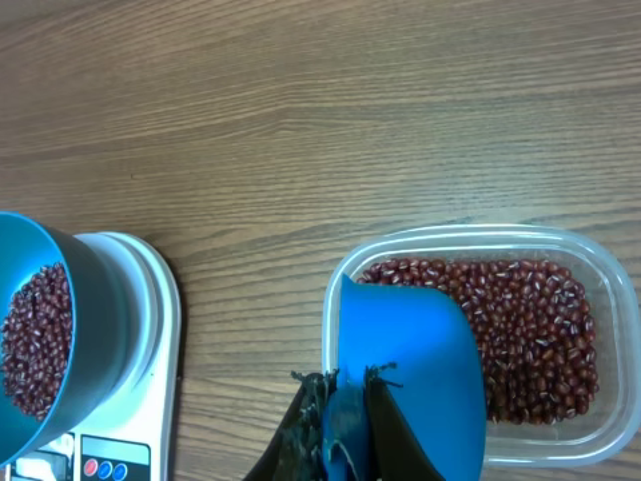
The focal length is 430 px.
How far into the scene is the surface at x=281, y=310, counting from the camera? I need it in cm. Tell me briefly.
In this image, the depth of the surface at x=281, y=310 is roughly 33.6 centimeters.
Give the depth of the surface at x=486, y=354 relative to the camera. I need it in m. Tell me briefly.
The camera sees the surface at x=486, y=354 at a depth of 0.249 meters.
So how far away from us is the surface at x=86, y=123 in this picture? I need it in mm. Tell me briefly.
The surface at x=86, y=123 sits 449 millimeters from the camera.
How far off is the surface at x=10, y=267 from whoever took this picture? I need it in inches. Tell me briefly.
Along the camera's viewing axis, the surface at x=10, y=267 is 14.3 inches out.
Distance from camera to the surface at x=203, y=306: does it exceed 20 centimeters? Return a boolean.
true
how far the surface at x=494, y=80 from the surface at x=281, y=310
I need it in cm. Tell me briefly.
Measured in 3D, the distance from the surface at x=494, y=80 to the surface at x=281, y=310 is 23.3 centimeters.
